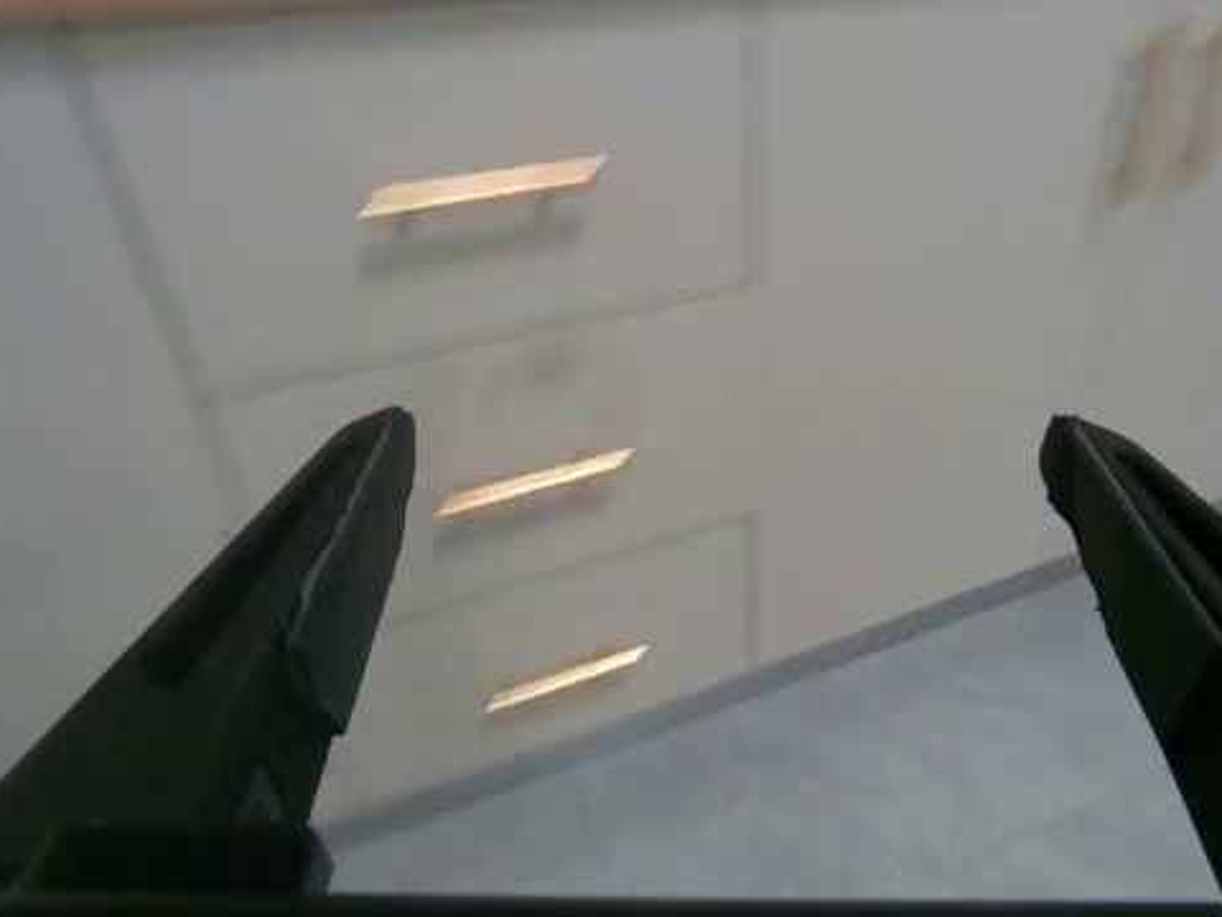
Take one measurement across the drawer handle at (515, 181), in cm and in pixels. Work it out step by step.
Real size: about 15.3 cm
Edges: (368, 203), (600, 170)
Size in the image = sqrt((600 - 368)^2 + (203 - 170)^2) = 234 px
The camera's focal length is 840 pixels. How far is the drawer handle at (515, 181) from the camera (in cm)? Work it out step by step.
Depth = focal length * real size / size in the image = 840 * 15.3 / 234 = 54.9 cm
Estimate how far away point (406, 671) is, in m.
0.708
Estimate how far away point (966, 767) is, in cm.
86.8
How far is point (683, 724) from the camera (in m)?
0.917
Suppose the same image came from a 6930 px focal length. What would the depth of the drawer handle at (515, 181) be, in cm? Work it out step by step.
Depth = focal length * real size / size in the image = 6930 * 15.3 / 234 = 453.1 cm
